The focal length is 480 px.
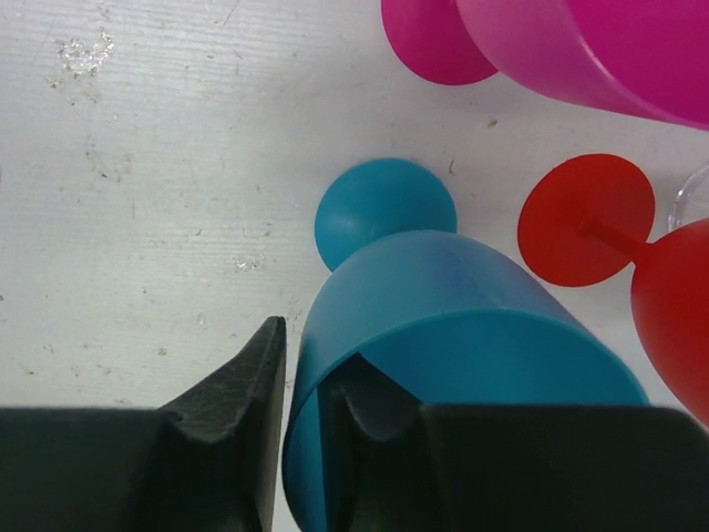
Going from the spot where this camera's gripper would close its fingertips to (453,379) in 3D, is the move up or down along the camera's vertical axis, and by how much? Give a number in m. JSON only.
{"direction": "down", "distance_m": 0.022}

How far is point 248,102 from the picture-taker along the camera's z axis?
0.230 m

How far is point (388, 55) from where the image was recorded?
232 millimetres

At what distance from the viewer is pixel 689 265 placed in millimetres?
163

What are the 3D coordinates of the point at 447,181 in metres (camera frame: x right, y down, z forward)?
(0.048, -0.044, 0.258)

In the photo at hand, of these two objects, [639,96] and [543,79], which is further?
[543,79]

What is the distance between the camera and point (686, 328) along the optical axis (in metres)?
0.156

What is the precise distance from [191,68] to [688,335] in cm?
22.3

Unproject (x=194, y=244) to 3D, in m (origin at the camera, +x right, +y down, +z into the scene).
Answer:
(-0.086, -0.012, 0.252)

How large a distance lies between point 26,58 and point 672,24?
0.248 m

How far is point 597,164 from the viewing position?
0.865ft

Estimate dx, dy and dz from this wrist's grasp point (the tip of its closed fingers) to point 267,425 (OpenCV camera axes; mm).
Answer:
(1, 11, -61)

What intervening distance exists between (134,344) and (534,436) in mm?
276

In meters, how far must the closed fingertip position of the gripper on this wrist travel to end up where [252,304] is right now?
0.128

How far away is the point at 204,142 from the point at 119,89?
47 mm

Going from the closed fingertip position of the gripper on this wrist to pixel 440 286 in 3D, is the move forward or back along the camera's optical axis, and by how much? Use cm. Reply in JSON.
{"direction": "back", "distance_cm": 3.3}

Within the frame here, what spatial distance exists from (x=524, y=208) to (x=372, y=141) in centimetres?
9.1

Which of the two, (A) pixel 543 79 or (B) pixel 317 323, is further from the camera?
(B) pixel 317 323

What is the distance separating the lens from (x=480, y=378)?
0.170 m

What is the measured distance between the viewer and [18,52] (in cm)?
20.8

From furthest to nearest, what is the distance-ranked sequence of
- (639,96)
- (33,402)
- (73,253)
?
(33,402)
(73,253)
(639,96)

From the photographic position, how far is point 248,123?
0.234 metres

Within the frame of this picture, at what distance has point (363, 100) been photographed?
23.7 cm

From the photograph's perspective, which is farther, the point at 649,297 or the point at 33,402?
the point at 33,402

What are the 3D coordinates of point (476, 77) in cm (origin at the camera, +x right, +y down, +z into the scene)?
(5.9, -9.2, 23.9)

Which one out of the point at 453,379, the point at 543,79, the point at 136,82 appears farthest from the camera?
the point at 136,82

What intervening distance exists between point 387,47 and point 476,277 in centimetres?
15.4
